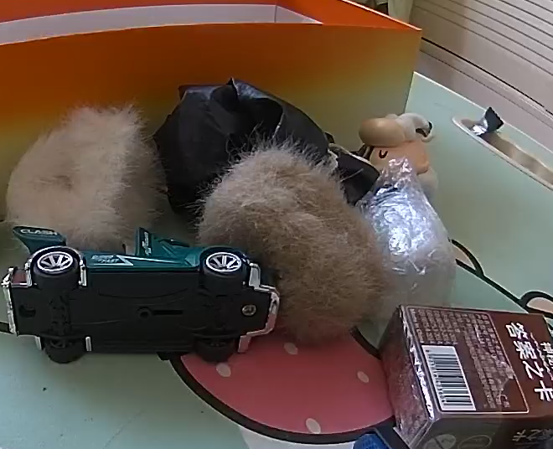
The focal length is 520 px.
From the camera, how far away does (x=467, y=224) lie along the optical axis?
0.781ft

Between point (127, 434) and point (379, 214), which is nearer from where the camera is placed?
point (127, 434)

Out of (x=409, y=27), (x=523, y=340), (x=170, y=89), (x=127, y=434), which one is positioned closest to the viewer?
(x=127, y=434)

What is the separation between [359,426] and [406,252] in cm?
5.2

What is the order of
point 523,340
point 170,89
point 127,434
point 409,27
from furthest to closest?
1. point 409,27
2. point 170,89
3. point 523,340
4. point 127,434

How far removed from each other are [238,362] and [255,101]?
0.084 m

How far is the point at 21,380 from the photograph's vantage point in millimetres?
121

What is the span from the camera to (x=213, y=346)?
14.0 cm

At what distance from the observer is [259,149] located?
16.1 centimetres

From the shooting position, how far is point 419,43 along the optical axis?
0.256 metres

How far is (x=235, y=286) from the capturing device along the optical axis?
0.131 metres

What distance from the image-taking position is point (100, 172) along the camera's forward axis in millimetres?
151

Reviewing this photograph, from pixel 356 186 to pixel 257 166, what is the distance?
0.170 ft

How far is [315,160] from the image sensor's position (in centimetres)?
16.7

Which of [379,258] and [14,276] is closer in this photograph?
[14,276]

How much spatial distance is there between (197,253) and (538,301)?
15.0 cm

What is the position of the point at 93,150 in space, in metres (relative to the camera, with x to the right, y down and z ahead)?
(-0.055, -0.023, 0.150)

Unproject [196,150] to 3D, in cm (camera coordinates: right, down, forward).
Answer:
(-2.6, -2.5, 16.9)

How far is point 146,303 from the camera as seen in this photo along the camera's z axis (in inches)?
5.03

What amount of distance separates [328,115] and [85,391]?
0.556 feet

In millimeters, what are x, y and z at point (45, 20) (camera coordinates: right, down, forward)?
(-120, -117, 251)

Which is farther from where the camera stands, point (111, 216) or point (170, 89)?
point (170, 89)

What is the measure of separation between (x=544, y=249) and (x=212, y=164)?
0.573 feet
